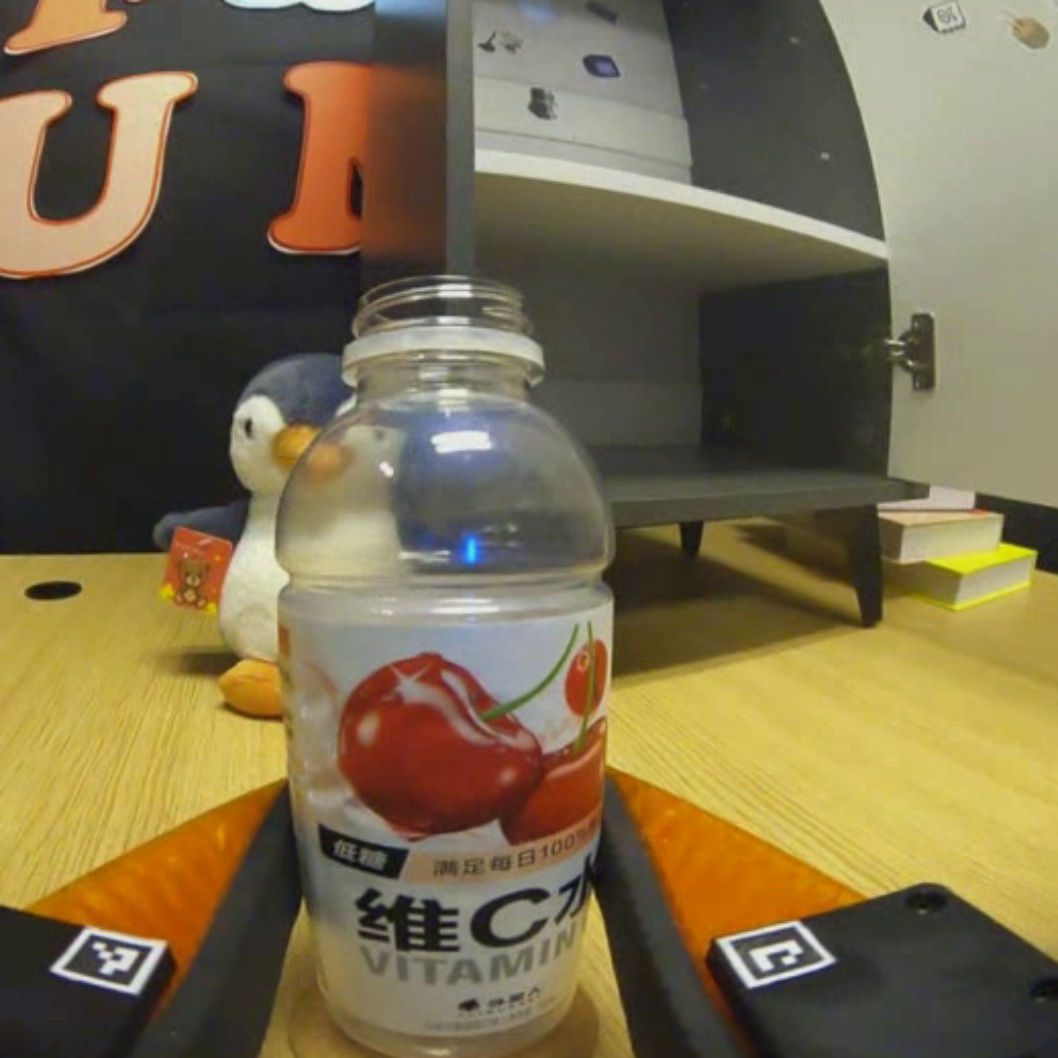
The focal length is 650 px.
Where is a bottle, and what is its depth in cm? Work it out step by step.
Location: (447, 524)
Opposite edges: (282, 670), (608, 670)
Span in the image = 608 − 282 = 326 px
Real span ≈ 5.6 cm
Distance from the camera = focal length × real span / span in the image = 650 × 5.6 / 326 = 11.2 cm
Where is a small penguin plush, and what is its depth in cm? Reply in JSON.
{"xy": [292, 402], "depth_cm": 34.9}
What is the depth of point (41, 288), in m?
0.632
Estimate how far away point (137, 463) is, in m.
0.699
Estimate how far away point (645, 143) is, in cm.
61.4
